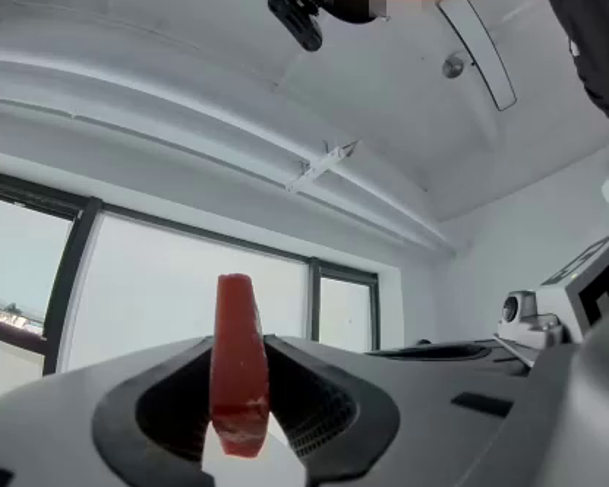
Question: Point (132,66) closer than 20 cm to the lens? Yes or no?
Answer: no

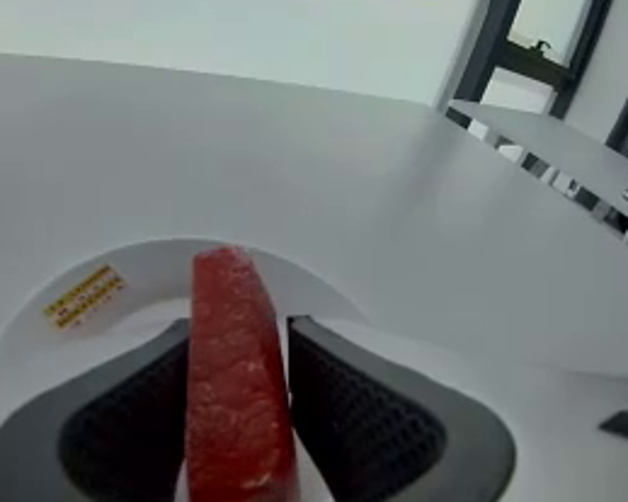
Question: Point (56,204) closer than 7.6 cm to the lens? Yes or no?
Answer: no

